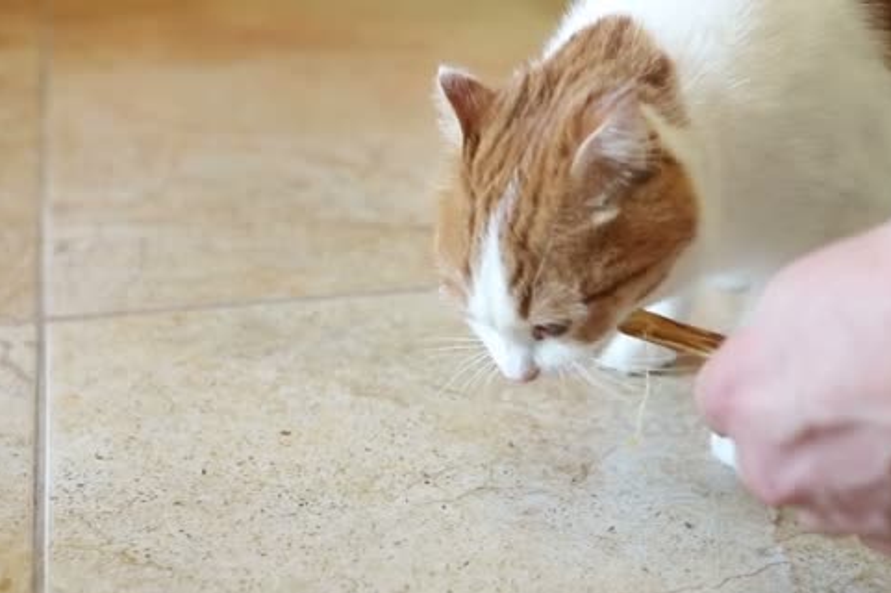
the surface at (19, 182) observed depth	83.7 centimeters
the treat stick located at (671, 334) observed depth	65.1 centimeters
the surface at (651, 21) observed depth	64.4 centimeters
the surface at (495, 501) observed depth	63.8 centimeters
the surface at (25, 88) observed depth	93.9 centimeters
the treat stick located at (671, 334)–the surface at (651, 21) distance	10.4 centimeters
